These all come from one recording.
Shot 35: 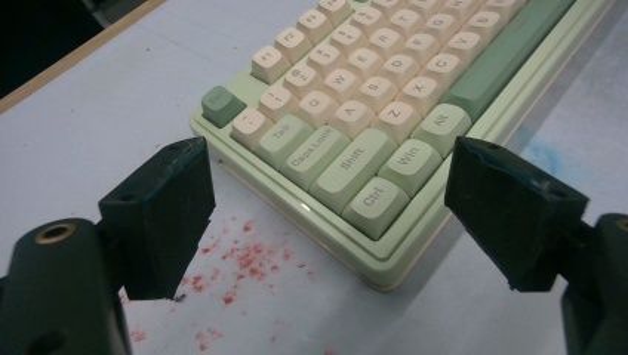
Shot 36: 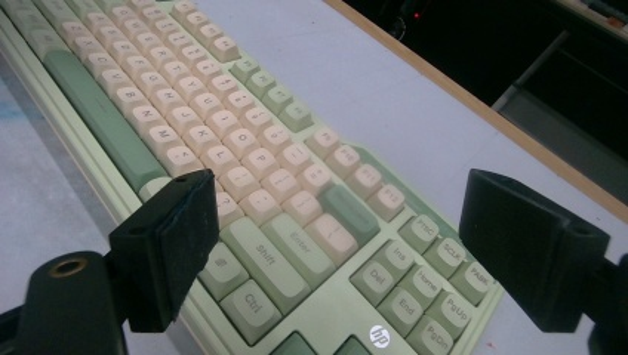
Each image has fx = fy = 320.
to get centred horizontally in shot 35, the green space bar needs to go left.
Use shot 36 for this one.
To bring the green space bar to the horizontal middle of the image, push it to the right.
